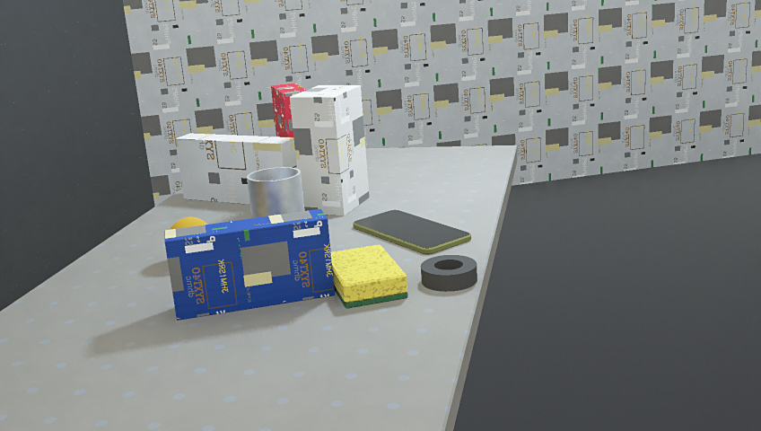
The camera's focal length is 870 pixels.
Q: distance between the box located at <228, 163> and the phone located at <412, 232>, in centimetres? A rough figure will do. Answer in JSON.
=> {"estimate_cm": 34}
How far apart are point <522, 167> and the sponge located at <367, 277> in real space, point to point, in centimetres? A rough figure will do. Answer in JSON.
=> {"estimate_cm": 360}
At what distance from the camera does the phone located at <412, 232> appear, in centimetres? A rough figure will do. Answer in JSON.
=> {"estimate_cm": 111}
